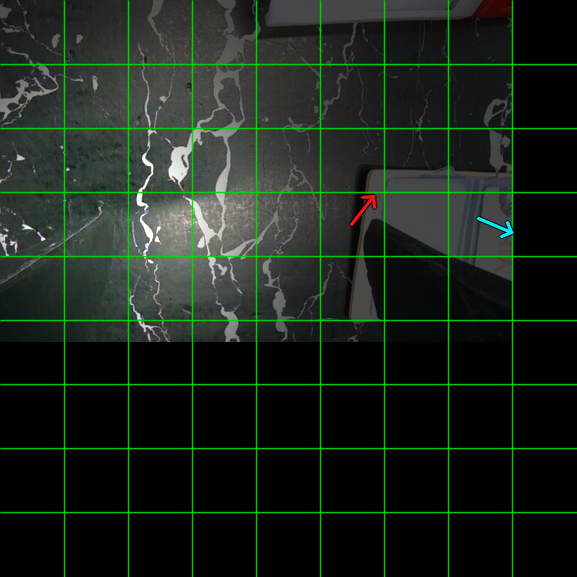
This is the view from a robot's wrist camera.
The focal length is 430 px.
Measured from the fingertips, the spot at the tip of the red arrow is fifteen centimetres away.
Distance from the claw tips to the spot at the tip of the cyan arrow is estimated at twenty-five centimetres.
